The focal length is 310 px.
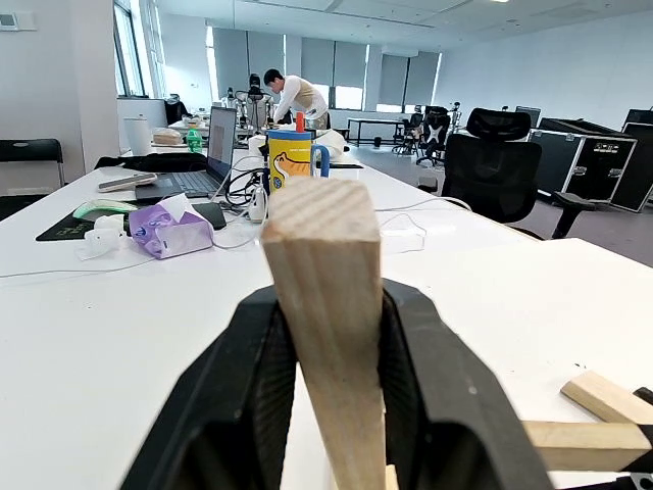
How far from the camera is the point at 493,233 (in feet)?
1.92

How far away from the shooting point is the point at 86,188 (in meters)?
0.69

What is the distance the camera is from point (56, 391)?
0.817 ft

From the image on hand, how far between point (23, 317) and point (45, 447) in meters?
0.18

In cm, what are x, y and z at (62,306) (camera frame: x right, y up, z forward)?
(-29.5, -4.2, 33.7)

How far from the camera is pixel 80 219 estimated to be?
529mm

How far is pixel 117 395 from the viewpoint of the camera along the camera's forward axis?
0.819 feet

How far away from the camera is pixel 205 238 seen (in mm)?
468

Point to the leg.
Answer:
(327, 265)

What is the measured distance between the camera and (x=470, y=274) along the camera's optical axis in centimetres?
44.6

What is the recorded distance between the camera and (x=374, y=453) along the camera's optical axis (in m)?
0.10

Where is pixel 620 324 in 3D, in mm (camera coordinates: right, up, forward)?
(342, -67, 367)

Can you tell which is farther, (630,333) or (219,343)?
(630,333)

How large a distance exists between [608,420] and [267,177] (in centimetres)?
60.0

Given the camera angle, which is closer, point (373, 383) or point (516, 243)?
point (373, 383)

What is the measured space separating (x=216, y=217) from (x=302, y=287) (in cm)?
51.1

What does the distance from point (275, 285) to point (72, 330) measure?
0.35 metres

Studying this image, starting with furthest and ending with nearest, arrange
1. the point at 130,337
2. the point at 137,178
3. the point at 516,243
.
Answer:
1. the point at 137,178
2. the point at 516,243
3. the point at 130,337
